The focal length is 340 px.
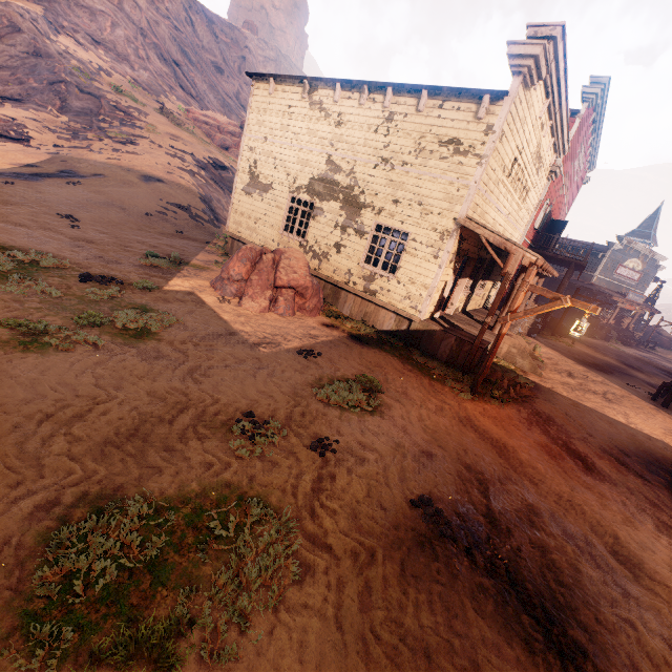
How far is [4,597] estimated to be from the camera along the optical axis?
245cm

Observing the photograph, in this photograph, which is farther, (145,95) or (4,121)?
(145,95)

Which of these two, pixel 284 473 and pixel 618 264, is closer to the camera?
pixel 284 473

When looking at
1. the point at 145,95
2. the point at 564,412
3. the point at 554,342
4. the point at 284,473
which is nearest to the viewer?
the point at 284,473

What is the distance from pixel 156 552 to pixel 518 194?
1532cm

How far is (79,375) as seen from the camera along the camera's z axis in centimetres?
496

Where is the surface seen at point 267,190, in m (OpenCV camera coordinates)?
(-2.79, -5.89, 13.61)

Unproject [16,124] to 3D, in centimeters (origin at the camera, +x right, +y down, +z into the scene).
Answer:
(-1969, -1303, 2069)

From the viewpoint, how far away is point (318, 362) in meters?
7.78

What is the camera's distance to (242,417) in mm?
5133

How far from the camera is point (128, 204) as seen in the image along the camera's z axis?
1662 centimetres

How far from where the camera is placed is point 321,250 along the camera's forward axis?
488 inches

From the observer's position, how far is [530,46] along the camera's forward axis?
7.86 metres

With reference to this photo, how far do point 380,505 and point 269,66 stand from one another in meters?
84.1

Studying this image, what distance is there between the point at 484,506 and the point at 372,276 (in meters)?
7.85

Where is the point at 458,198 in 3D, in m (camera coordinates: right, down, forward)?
(3.45, -3.86, 9.48)

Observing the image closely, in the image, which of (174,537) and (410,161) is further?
(410,161)

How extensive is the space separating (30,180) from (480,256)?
19.9 m

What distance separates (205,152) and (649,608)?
33.4 metres

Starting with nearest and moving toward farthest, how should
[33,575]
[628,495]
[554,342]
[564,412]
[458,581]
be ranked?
1. [33,575]
2. [458,581]
3. [628,495]
4. [564,412]
5. [554,342]

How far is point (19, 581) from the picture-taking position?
102 inches

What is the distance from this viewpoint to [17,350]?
504 centimetres

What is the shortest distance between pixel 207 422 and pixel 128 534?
1843 mm
